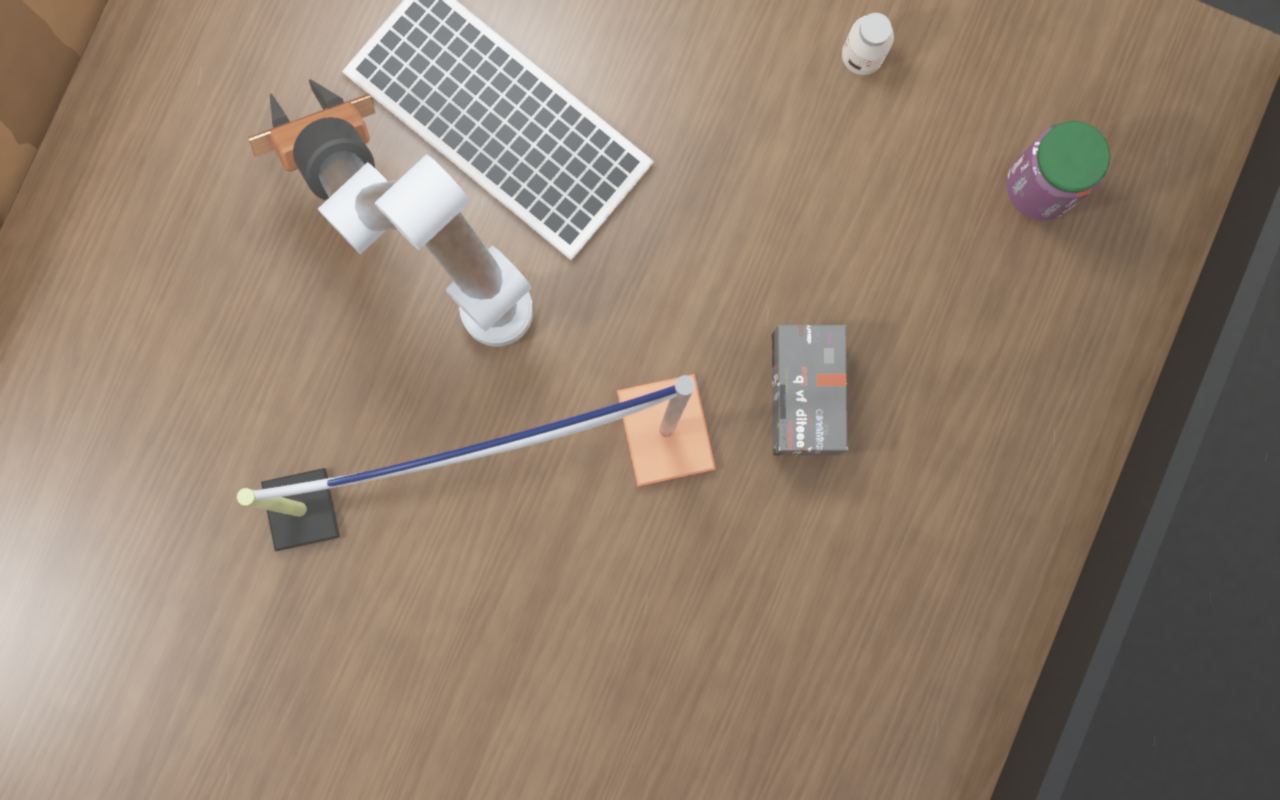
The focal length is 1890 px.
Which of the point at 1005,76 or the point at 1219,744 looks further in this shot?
the point at 1219,744

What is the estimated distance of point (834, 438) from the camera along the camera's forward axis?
1830mm

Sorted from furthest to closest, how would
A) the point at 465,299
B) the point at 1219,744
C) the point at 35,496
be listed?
the point at 1219,744 > the point at 35,496 > the point at 465,299

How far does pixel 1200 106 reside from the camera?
194.2cm

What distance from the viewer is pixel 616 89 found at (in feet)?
6.34

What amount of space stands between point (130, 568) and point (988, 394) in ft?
2.87

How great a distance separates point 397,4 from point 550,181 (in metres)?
0.24

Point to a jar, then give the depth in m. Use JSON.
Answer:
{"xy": [1058, 170], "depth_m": 1.789}

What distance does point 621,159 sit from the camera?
1908 millimetres

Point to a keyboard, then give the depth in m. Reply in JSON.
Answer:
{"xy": [499, 119], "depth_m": 1.909}

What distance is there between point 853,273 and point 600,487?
1.101 ft

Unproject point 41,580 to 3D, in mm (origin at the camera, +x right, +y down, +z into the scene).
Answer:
(-592, 179, 1873)

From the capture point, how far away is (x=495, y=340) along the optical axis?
1871 millimetres

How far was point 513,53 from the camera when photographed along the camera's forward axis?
6.295ft

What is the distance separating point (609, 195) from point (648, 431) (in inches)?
9.49

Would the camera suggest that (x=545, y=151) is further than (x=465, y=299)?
Yes

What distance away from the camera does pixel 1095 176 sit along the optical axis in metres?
1.79

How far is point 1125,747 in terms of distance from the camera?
2.69m

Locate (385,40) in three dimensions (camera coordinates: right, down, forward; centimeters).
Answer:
(-25.7, -36.4, 191.4)
